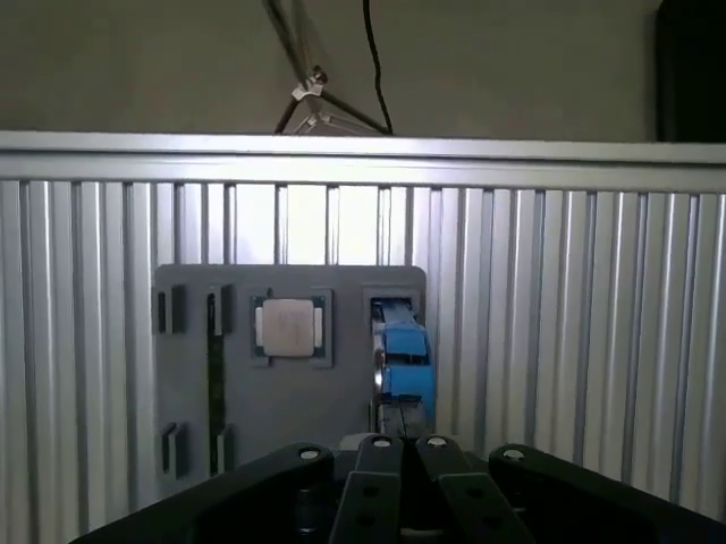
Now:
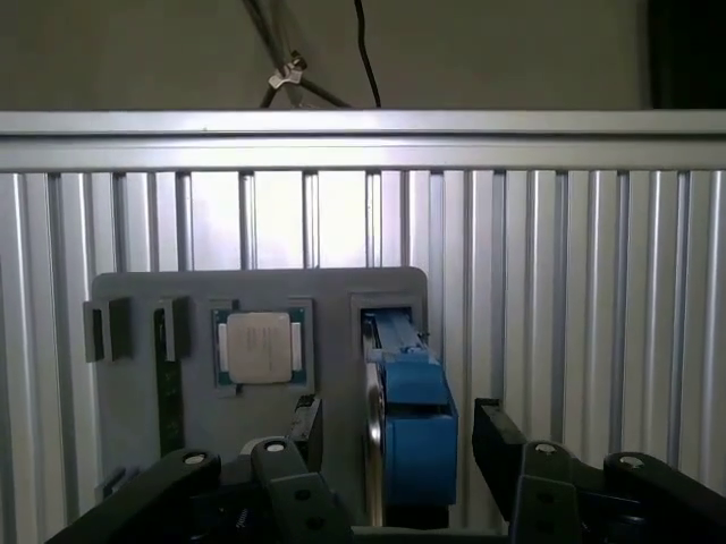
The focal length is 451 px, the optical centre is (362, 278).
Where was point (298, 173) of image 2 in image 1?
[323, 187]
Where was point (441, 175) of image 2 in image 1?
[440, 191]
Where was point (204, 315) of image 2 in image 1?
[244, 300]
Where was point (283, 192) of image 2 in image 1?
[310, 201]
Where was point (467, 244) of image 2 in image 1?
[460, 248]
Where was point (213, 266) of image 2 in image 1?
[252, 260]
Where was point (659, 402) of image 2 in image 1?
[618, 385]
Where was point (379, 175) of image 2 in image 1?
[389, 189]
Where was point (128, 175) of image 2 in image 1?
[186, 185]
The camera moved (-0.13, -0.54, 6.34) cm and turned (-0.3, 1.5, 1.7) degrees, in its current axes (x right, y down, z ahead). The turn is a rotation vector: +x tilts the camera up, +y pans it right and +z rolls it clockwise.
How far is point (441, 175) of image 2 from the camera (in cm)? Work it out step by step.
Match in image 1: (440, 191)
Lens distortion: small
Without the rotation = (440, 191) rotated by (0.3, -1.5, -1.7) degrees = (425, 187)
Parallax in x = 425 − 441 = -16 px
Pixels from centre = 425 − 362 = 63 px
Depth = (focal length × move right − pixels from centre × move ahead) ÷ parallax = (451 × (-0.13) − 63 × 6.34) ÷ (-16) = (-58.63 − 399.42) ÷ (-16) = -458.05 ÷ (-16) = 28.6 cm
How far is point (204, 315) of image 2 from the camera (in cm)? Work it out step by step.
Match in image 1: (244, 300)
Lens distortion: small
Without the rotation = (244, 300) rotated by (0.3, -1.5, -1.7) degrees = (232, 301)
Parallax in x = 232 − 204 = 28 px
Pixels from centre = 232 − 362 = -130 px
Depth = (focal length × move right − pixels from centre × move ahead) ÷ parallax = (451 × (-0.13) − (-130) × 6.34) ÷ 28 = (-58.63 − (-824.2)) ÷ 28 = 765.57 ÷ 28 = 27.3 cm
